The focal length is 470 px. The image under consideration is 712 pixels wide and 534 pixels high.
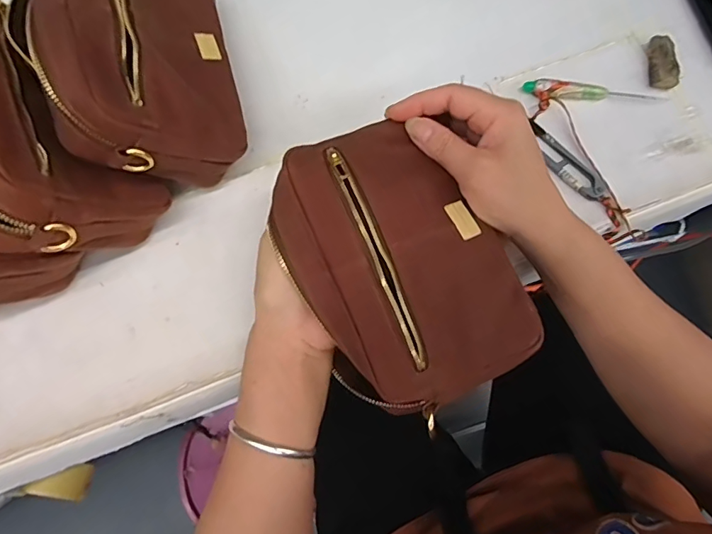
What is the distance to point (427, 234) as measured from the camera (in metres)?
0.301

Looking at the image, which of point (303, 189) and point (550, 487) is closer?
point (303, 189)

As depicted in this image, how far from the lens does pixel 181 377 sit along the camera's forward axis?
1.147 feet

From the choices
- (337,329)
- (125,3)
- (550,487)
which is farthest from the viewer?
(550,487)

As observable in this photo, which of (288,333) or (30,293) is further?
(30,293)

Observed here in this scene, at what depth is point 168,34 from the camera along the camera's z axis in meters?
0.352

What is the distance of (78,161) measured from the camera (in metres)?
0.325

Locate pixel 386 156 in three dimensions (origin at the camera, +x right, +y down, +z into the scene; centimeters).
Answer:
(2.1, -7.4, 31.6)

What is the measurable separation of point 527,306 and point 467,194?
8.3cm

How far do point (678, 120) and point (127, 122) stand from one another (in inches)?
16.62

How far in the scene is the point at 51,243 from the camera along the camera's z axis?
0.314 meters

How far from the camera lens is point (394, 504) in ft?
1.705

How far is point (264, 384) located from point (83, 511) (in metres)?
1.561

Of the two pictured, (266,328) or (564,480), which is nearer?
(266,328)

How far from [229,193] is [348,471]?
12.89 inches

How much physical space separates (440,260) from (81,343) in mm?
280

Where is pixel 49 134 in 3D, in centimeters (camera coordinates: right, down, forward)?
(-20.1, -8.7, 32.3)

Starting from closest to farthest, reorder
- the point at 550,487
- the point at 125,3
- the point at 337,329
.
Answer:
the point at 337,329
the point at 125,3
the point at 550,487

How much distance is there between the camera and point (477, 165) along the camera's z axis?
0.294 metres

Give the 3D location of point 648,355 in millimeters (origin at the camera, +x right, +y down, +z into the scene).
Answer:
(202, 61, 316)

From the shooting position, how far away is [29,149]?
30.6cm

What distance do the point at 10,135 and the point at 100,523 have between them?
5.320ft

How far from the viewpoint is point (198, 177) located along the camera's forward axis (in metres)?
0.372
